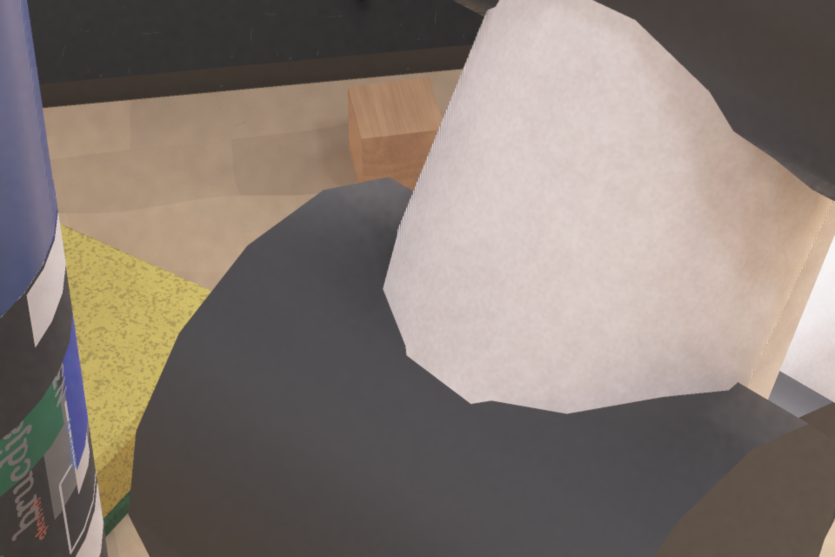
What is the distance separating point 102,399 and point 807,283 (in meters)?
0.231

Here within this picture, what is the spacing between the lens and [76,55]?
67.8 centimetres

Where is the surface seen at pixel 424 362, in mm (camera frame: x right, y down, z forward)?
(1, 12, 313)

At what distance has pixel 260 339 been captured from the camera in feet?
1.061

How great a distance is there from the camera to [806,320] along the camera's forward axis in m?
0.449

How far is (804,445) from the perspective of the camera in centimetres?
31.8

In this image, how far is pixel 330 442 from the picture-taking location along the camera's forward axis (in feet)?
1.028

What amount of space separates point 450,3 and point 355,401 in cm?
39.8

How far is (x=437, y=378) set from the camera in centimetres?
31.2

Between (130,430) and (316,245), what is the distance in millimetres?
224

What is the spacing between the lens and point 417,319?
0.314 m

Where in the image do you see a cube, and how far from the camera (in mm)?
[392, 129], 630 mm

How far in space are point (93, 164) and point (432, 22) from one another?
0.116 meters

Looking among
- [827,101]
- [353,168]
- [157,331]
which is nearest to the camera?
[827,101]

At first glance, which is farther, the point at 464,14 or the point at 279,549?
the point at 464,14

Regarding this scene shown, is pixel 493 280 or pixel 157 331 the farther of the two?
pixel 157 331

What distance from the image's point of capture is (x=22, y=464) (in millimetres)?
413

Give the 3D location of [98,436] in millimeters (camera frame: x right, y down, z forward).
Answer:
(-78, 38, 541)
